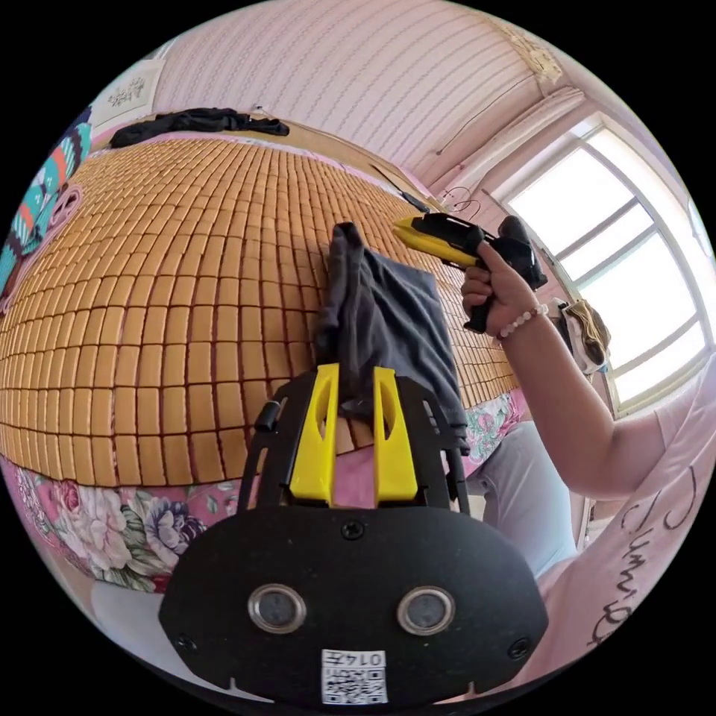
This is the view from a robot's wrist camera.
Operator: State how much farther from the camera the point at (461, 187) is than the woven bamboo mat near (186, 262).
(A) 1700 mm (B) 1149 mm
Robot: B
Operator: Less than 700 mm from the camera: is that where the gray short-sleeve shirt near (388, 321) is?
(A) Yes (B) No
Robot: A
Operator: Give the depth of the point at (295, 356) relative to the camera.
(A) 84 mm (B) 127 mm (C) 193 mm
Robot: C
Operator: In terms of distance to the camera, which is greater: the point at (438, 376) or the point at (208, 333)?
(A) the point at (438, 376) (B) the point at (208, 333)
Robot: A
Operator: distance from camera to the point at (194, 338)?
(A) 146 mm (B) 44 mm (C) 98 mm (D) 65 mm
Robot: A
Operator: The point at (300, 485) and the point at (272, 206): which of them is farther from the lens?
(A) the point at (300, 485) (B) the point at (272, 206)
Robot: B
